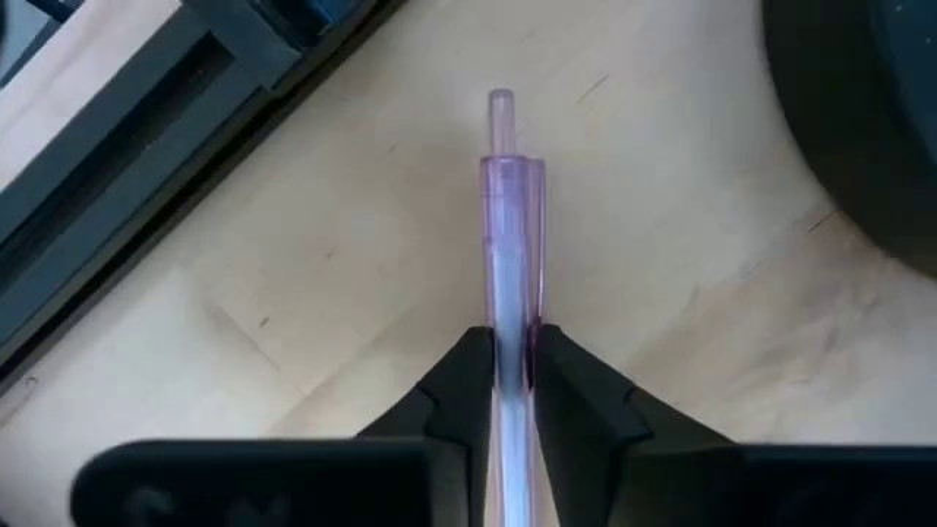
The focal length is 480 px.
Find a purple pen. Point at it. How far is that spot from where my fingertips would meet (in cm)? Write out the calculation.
Where the fingertips would meet: at (515, 351), depth ≈ 11.0 cm
Purple pen: at (513, 173), depth ≈ 10.1 cm
Ahead = object depth − fingertip depth = 10.1 − 11.0 = -0.9 cm
Right of the fingertips ≈ -0.1 cm
Down from the fingertips ≈ -3.9 cm
Straight-line distance = √(ahead² + right² + down²) = √((-0.9)² + (-0.1)² + (-3.9)²) = 4.0 cm
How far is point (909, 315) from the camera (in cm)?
10.7
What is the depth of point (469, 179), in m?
0.10
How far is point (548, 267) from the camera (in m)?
0.10
